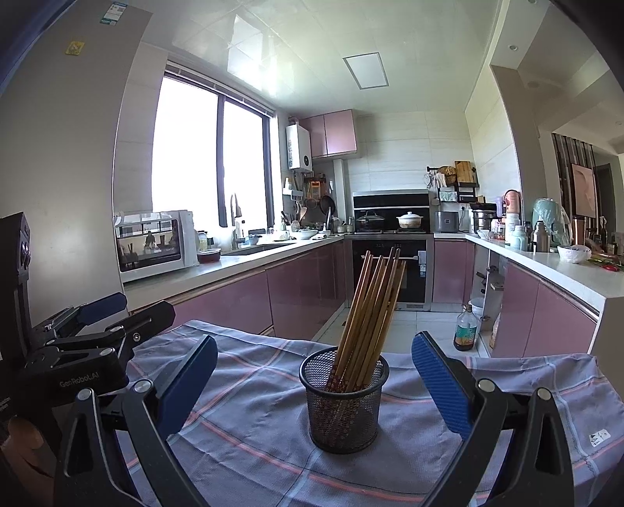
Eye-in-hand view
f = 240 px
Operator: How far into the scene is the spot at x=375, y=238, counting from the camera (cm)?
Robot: 229 cm
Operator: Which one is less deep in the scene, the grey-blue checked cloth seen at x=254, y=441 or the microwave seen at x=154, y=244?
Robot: the grey-blue checked cloth
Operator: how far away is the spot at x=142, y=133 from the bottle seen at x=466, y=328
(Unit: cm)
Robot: 242 cm
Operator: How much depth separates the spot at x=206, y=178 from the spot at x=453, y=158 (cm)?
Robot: 63 cm
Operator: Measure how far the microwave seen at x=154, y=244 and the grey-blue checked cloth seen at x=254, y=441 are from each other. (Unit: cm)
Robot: 83 cm
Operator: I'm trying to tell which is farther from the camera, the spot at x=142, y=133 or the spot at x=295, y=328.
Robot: the spot at x=295, y=328
